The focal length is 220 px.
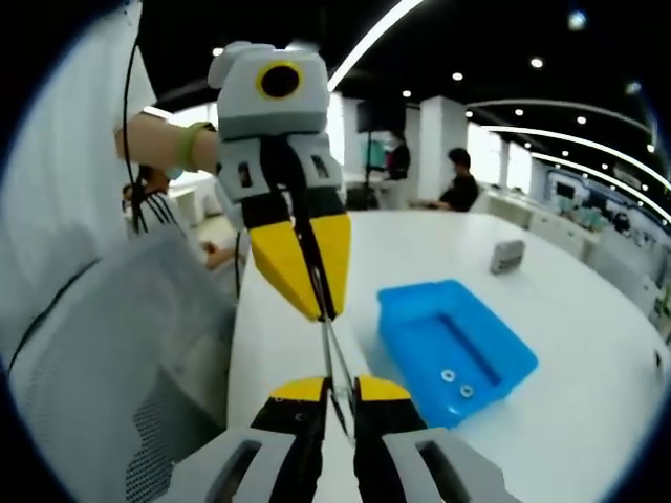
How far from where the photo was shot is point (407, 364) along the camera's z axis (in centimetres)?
18.9

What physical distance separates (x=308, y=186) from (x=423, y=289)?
20.3 cm

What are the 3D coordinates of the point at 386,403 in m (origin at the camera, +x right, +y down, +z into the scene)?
(0.018, 0.052, 0.073)

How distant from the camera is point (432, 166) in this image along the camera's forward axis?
3518mm

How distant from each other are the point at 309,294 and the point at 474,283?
0.39 m

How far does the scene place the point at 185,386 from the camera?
0.556 ft

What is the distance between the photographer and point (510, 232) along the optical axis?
722 mm

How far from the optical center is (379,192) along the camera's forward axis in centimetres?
225.8

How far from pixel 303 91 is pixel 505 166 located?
6758 millimetres

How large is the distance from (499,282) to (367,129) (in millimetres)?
1720

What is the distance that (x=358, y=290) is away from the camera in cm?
34.9

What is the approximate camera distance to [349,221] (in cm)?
11.5

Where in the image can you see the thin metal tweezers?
[326,346]

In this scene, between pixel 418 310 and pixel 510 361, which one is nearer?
pixel 510 361

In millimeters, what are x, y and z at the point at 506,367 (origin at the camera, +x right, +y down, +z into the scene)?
(179, 105, 169)

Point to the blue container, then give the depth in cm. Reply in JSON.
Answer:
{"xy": [453, 346], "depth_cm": 23.2}

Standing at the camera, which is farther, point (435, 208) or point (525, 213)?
point (525, 213)

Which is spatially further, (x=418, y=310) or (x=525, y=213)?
(x=525, y=213)

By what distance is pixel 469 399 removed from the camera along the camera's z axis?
0.16 meters
